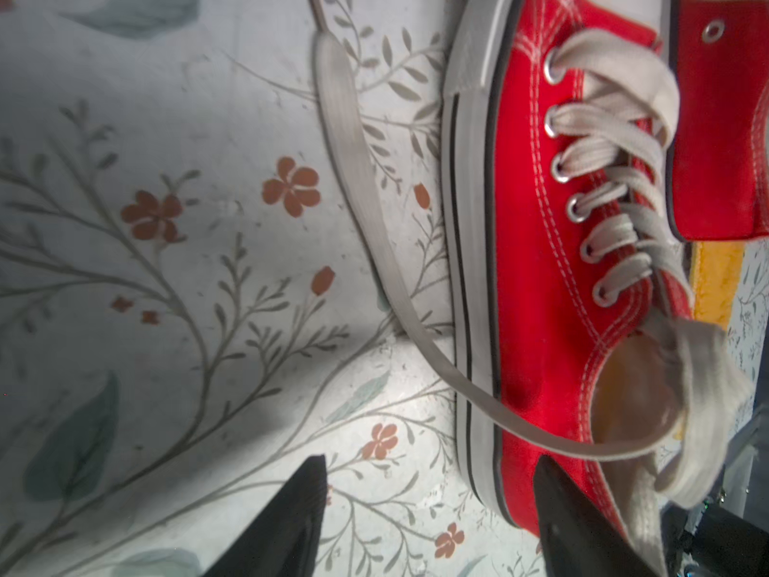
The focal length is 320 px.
Horizontal alignment with the shoe @ (742,44) requires moving which way, left or right? I'm going with right.
Which direction along the image's vertical axis must the gripper shift to point at the shoe @ (742,44)? Go up to aim at the shoe @ (742,44).
Estimate depth: the shoe @ (742,44). Approximately 0.151 m.
